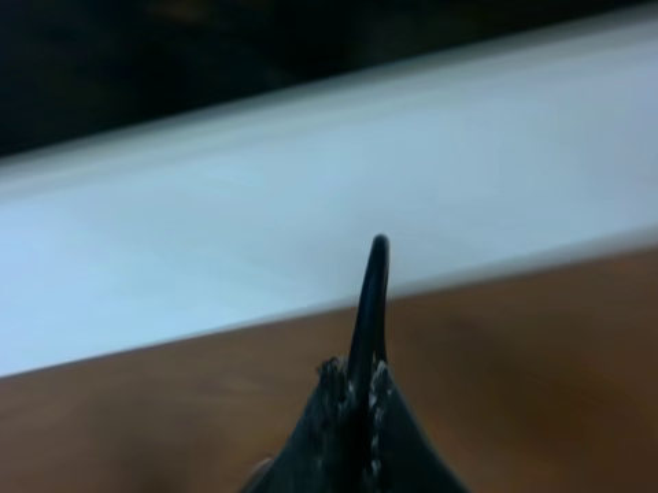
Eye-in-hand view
camera depth of point (x=379, y=132) (meters) ... 0.58
real distance point (x=343, y=260) to point (x=379, y=132) (meters) ... 0.23
point (x=213, y=443) observed depth (meters) ... 0.66
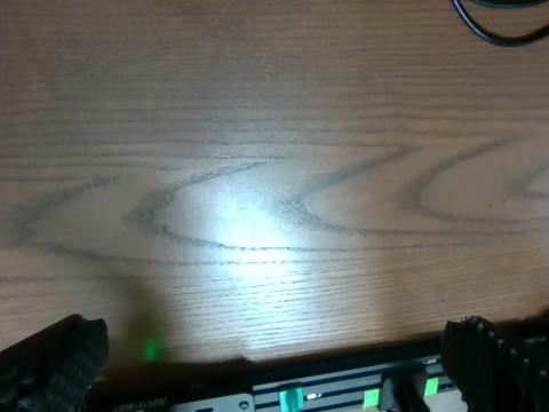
camera depth of point (x=468, y=374) (meters) ... 0.09
real distance point (x=252, y=21) to point (x=471, y=155) (meters) ... 0.19
point (x=471, y=155) observed depth (meters) ... 0.29
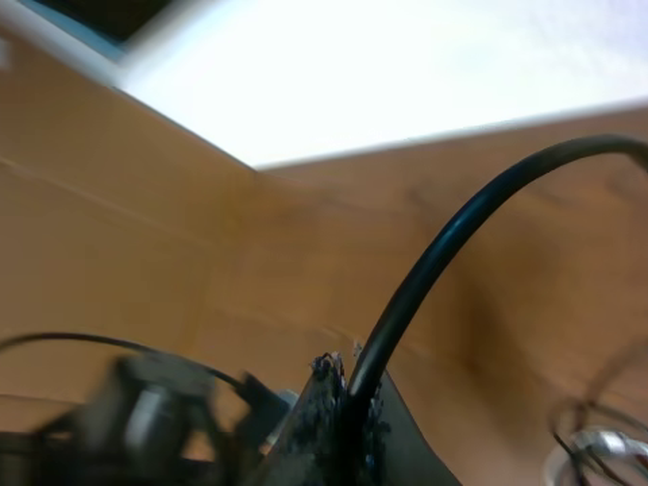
camera depth of point (x=34, y=104) (meters) ... 0.80
real distance point (x=34, y=104) to point (x=20, y=31) (meters) ... 0.13
point (x=20, y=31) observed depth (meters) ... 0.79
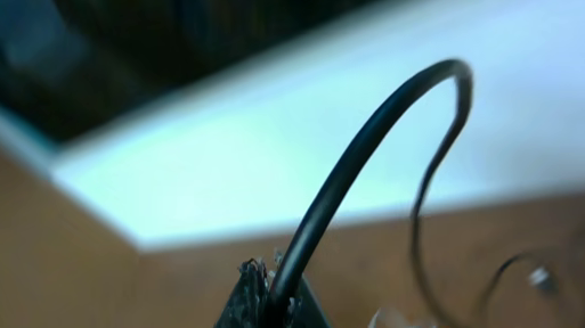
camera depth of point (x=159, y=228) (meters) ... 1.07
real distance point (x=138, y=157) to point (x=159, y=228) (meters) ... 0.33
point (x=39, y=104) observed depth (meters) ... 0.80
